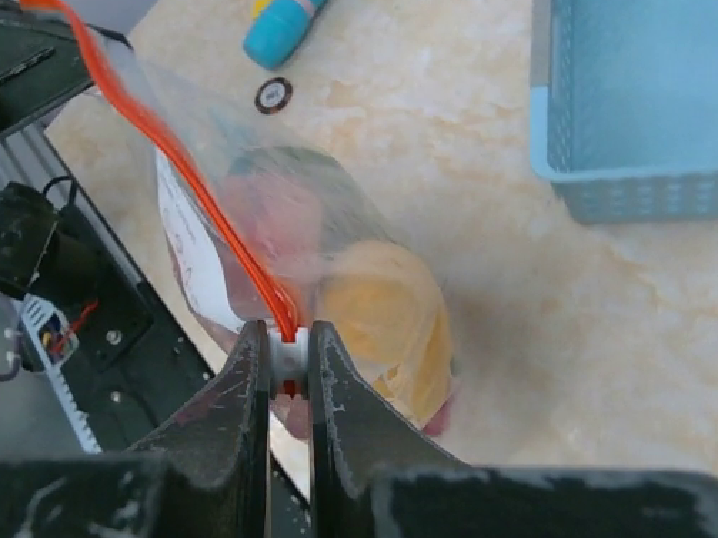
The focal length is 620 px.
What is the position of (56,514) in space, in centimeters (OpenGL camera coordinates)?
(-1.5, -1.2, -3.0)

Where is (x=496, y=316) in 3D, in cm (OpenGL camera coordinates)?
(9.1, -3.1, -42.4)

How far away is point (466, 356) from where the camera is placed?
423mm

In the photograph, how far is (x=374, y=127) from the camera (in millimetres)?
517

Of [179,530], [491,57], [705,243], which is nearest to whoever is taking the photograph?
[179,530]

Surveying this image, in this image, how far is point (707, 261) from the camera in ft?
1.263

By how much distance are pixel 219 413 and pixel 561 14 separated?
424 millimetres

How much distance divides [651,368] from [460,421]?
0.118m

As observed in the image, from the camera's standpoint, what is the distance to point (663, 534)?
0.032m

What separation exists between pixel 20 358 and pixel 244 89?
0.343 meters

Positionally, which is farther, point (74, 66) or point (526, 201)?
point (526, 201)

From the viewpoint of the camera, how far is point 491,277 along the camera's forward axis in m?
0.434

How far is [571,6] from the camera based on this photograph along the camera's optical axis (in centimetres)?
47.3

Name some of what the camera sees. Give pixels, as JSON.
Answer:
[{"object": "zipper", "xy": [199, 189]}]

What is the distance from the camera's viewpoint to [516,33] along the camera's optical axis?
49.3cm

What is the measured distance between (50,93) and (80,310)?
317mm

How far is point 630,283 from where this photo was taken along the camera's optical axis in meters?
0.398

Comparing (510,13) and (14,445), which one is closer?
(510,13)
